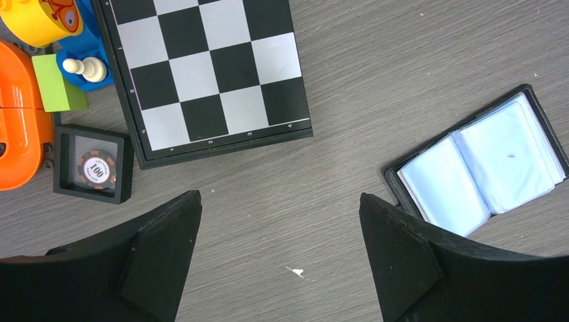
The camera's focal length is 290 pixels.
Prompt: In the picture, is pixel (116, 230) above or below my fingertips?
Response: Below.

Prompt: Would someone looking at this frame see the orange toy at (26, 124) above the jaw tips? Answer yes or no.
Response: Yes.

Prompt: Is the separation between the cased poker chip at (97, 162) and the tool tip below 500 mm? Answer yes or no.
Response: Yes.

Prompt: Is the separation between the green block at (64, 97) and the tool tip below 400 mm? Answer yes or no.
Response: Yes.

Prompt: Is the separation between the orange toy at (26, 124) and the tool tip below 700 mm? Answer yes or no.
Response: Yes.

